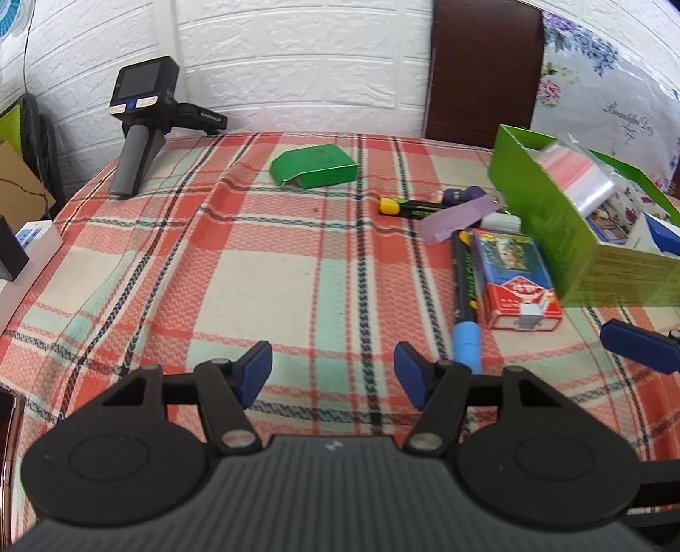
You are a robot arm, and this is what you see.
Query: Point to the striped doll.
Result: no striped doll in view
Query: Find the plaid tablecloth and give the pixel.
Result: (238,271)
Query: Identify whichever of point (515,293) and point (235,149) lies farther from the camera.
Result: point (235,149)
